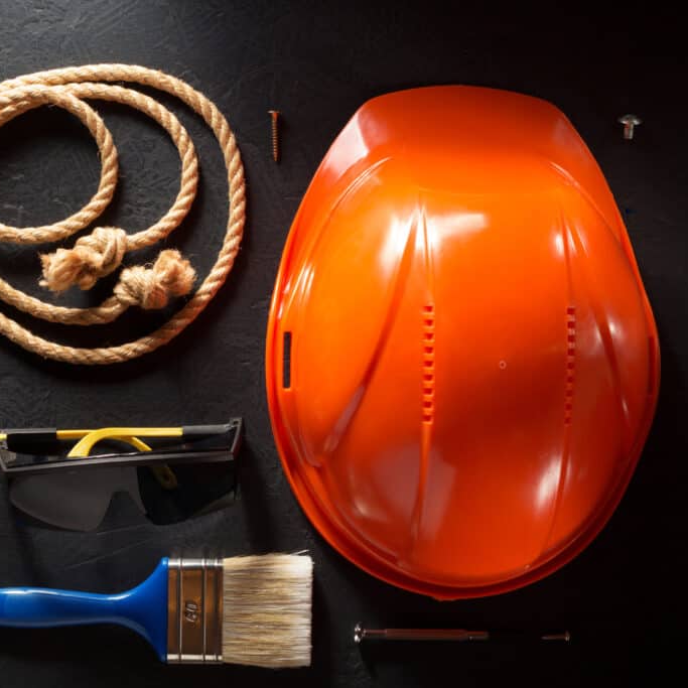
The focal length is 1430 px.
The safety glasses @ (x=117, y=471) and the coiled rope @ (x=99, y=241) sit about 13 cm from each other.
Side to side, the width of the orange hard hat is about 21 cm.
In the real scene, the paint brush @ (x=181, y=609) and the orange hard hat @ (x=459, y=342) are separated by 23 cm, point to point.
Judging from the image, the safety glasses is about 13 cm long.
